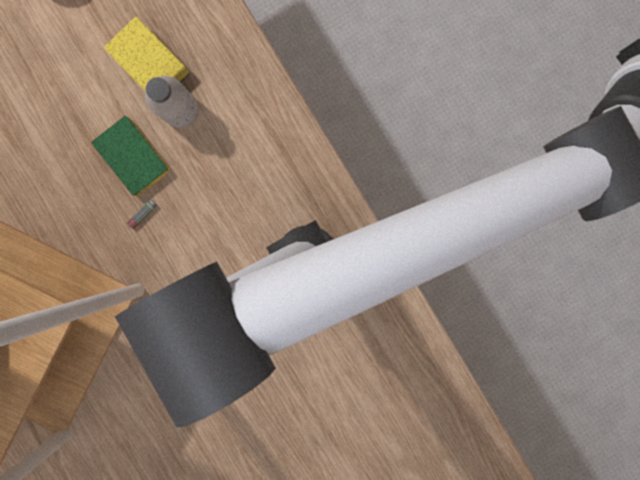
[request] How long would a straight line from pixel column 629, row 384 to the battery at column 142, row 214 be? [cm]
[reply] 146.5
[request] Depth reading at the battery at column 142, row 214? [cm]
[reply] 90.6
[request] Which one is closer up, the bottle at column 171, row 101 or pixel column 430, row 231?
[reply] pixel column 430, row 231
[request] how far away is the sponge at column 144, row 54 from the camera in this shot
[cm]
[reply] 87.8
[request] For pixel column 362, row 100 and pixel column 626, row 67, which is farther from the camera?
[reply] pixel column 362, row 100
